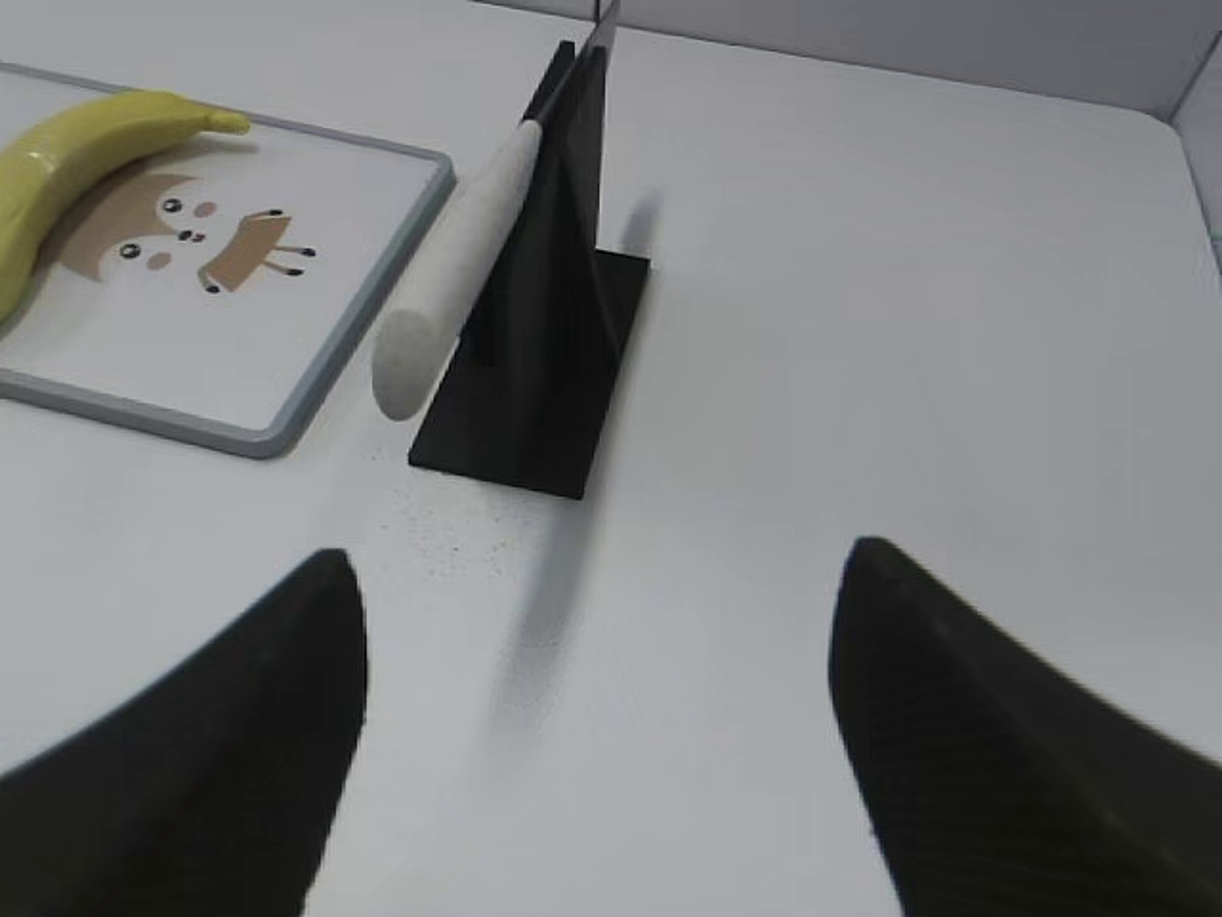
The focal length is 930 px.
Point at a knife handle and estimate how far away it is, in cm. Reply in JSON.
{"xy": [461, 268], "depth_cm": 28.0}
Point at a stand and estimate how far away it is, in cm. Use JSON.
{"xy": [545, 365], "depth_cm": 41.7}
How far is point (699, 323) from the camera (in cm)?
47.8
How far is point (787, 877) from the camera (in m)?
0.316
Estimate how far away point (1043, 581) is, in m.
0.394
